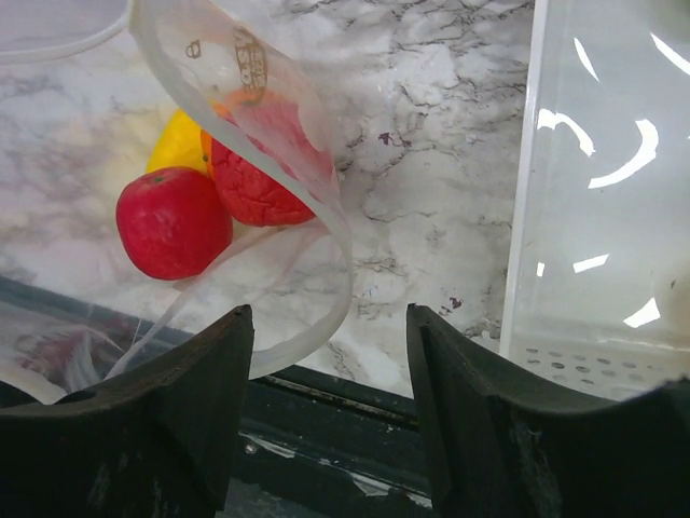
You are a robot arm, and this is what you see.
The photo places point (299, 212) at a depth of 21.7 cm.
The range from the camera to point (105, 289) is 45.6 cm.
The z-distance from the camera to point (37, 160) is 44.5 cm.
